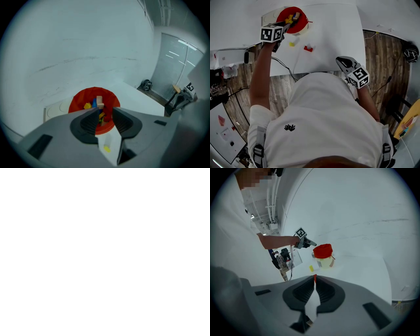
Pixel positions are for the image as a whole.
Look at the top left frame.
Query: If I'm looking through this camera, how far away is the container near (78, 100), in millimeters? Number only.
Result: 180
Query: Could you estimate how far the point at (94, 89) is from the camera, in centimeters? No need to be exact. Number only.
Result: 23
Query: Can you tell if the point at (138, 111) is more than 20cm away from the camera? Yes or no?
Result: yes
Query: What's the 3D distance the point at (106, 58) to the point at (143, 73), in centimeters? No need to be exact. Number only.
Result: 157
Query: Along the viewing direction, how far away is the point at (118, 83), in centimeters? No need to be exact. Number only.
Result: 62
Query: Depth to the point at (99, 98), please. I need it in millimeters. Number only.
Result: 241
